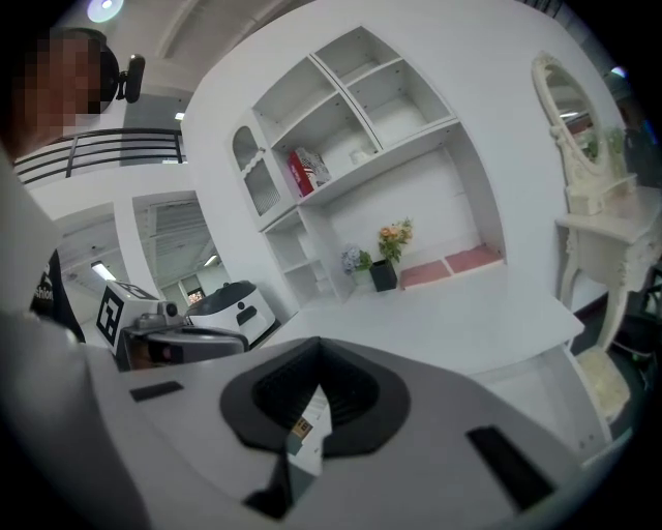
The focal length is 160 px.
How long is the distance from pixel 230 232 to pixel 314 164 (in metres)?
1.107

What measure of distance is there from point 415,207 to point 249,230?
117.5cm

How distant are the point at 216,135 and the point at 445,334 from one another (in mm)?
2047

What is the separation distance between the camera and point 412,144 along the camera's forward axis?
42.4 centimetres

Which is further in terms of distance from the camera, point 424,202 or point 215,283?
point 215,283

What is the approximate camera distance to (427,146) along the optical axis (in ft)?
1.535

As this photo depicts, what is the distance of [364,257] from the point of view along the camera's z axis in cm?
61.9

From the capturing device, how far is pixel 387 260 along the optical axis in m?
0.668

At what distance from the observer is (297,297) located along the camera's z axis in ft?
2.865

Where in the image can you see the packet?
[303, 429]

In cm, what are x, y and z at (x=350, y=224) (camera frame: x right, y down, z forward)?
(14.5, -21.9, 83.1)

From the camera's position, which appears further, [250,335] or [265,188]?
[250,335]

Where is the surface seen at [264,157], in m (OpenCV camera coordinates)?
(-0.283, -0.510, 0.637)

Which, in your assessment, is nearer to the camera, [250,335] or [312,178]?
[312,178]

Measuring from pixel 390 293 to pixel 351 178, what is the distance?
0.511 meters

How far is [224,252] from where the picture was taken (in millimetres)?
1530

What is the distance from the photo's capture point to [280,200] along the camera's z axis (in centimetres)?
67.5

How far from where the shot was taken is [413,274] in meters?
0.652
